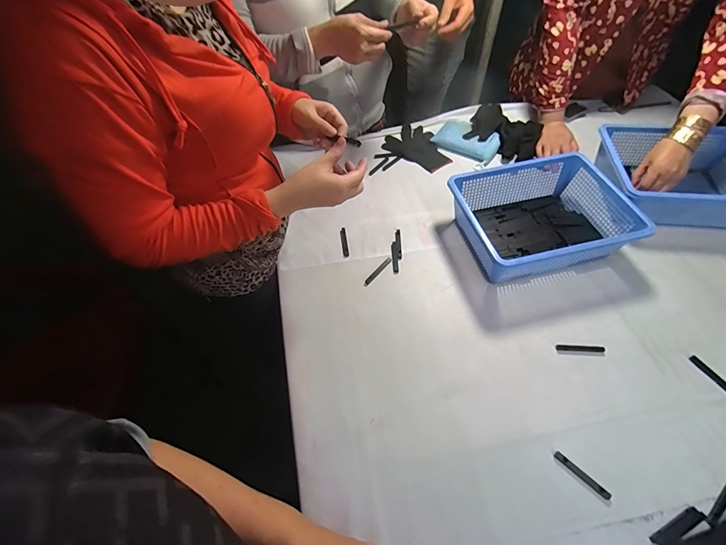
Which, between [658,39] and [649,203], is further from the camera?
[658,39]

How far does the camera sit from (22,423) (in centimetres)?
18.0

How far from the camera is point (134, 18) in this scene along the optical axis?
319 mm

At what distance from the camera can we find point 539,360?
0.571 metres

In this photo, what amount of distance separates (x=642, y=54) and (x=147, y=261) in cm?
122.0

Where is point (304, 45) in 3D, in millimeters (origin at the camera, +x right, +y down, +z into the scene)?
(-112, -431, 645)

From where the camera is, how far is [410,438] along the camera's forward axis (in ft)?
1.677

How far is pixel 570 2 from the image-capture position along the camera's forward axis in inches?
30.15

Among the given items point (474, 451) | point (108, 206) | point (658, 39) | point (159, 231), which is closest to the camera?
point (108, 206)

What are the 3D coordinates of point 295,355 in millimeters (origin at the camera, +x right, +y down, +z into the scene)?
(-118, 145, 592)

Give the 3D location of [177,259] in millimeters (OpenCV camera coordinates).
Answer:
(-246, -17, 449)

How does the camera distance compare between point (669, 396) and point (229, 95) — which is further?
point (669, 396)

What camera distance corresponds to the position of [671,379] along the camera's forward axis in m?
0.543

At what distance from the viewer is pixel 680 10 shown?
774mm

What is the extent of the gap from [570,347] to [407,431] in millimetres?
315

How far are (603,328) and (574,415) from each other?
0.172 meters

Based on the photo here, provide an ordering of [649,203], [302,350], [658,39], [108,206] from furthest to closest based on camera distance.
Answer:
[658,39], [649,203], [302,350], [108,206]

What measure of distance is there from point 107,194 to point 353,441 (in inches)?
17.74

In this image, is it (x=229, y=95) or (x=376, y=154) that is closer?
(x=229, y=95)

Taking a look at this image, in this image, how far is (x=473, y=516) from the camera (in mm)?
447

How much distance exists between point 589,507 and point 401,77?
1.366 m

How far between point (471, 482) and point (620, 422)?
25.1 cm

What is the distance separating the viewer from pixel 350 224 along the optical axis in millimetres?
767
